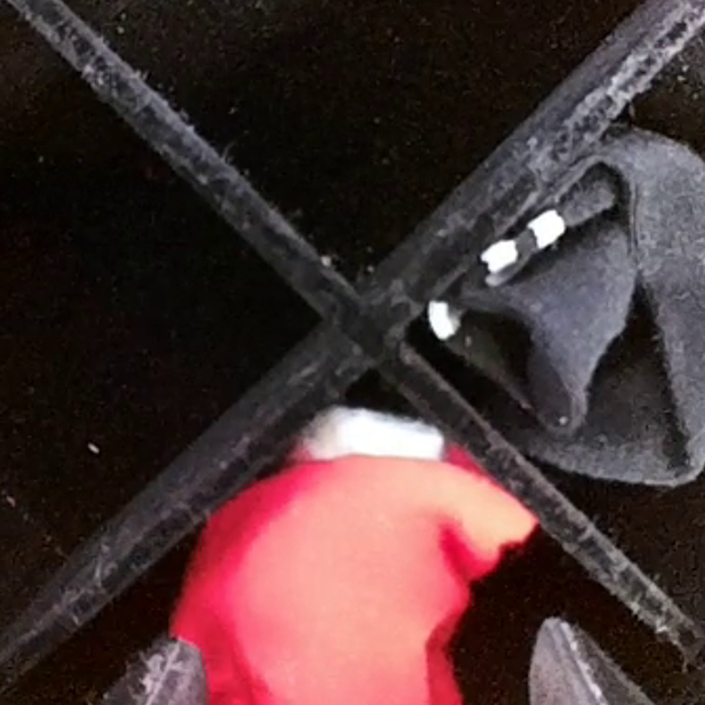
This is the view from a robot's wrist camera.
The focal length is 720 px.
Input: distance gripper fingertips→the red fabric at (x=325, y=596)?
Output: It's 1.5 centimetres.
